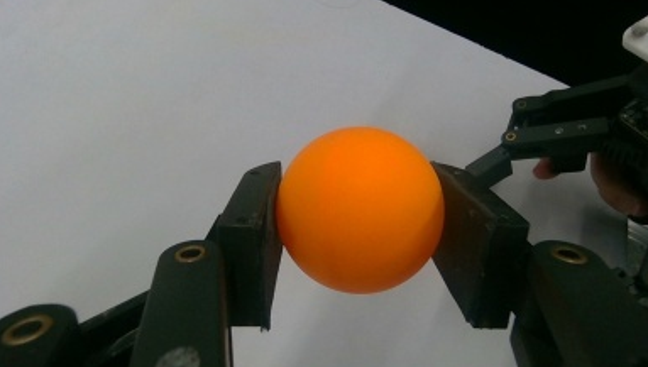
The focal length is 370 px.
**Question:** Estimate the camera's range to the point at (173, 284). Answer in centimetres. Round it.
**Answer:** 6

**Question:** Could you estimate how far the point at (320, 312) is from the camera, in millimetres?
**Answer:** 195

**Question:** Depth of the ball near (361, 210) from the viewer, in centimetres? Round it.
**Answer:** 8

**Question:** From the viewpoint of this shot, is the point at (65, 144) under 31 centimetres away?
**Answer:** yes

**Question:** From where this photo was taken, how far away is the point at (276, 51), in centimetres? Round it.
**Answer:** 30

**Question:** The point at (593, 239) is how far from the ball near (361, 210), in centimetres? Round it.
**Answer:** 26

